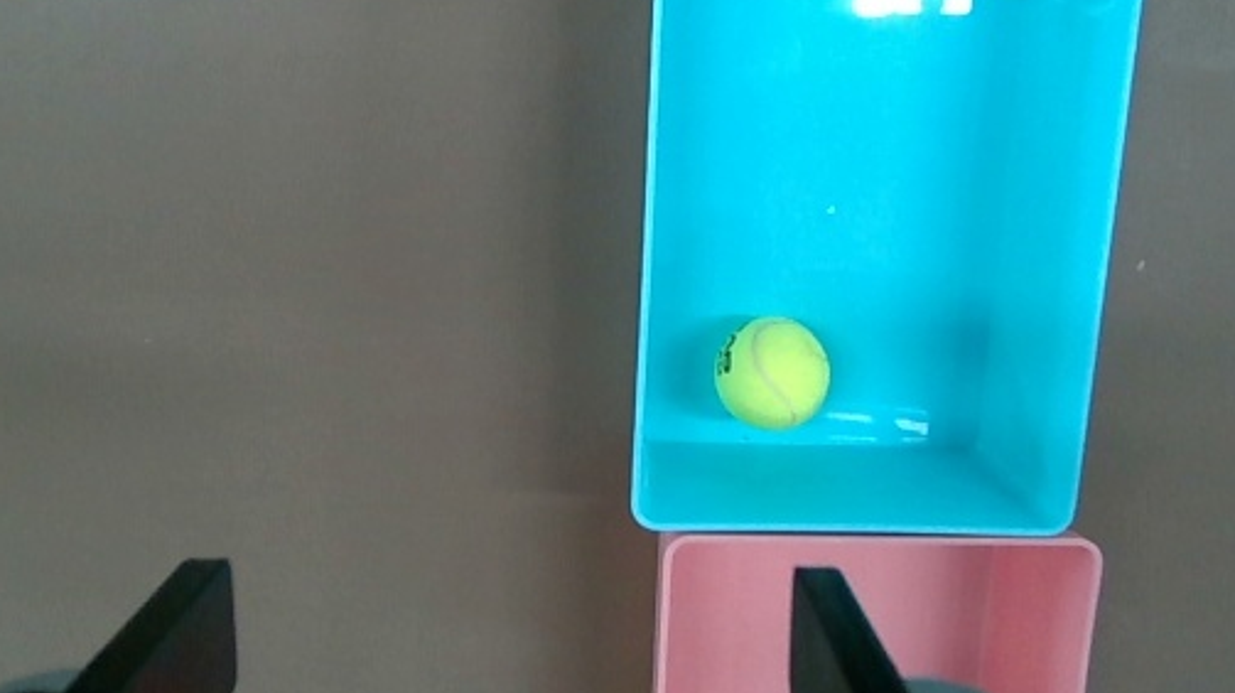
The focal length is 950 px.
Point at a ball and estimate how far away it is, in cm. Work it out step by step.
Pixel: (777, 369)
Edge pixels: (715, 374), (828, 374)
Apparent size = 828 − 715 = 113 px
Physical size ≈ 6.3 cm
Distance from the camera = focal length × physical size / apparent size = 950 × 6.3 / 113 = 53.0 cm
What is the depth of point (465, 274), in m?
0.57
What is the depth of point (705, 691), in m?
0.62
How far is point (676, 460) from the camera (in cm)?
56.9
